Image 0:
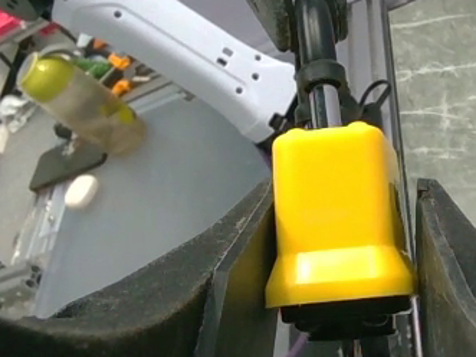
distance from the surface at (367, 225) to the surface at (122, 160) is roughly 33 inches
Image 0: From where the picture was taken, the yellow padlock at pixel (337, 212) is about 5 inches away.
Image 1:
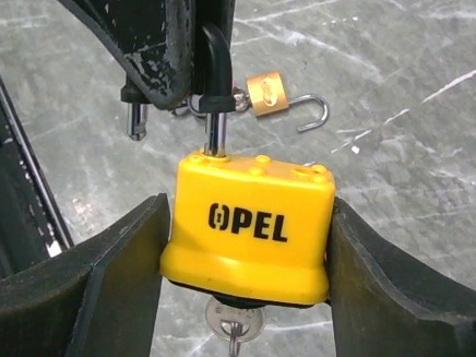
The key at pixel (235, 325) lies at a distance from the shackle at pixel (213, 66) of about 3 inches.
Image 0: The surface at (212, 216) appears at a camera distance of 30 inches.
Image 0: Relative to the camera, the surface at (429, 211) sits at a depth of 4 inches.
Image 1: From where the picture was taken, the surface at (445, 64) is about 17 inches away.
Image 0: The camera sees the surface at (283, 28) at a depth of 6 inches.
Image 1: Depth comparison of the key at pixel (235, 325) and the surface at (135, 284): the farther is the key at pixel (235, 325).
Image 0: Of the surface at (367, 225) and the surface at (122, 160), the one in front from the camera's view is the surface at (367, 225).
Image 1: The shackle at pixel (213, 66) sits 5 inches from the camera.
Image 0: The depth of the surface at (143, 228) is 32 inches.
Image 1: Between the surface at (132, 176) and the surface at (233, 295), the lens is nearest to the surface at (233, 295).
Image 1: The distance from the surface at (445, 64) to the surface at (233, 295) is 15 inches.
